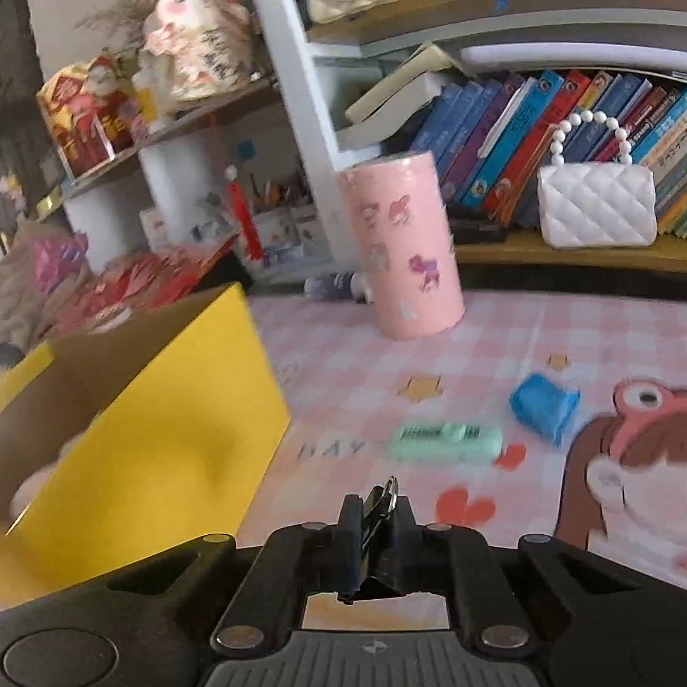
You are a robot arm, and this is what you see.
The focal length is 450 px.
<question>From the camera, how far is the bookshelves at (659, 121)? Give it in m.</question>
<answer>0.329 m.</answer>
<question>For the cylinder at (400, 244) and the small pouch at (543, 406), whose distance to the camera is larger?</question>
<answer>The cylinder.</answer>
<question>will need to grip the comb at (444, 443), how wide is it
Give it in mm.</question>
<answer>25 mm.</answer>
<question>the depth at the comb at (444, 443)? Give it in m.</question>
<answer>0.269 m.</answer>
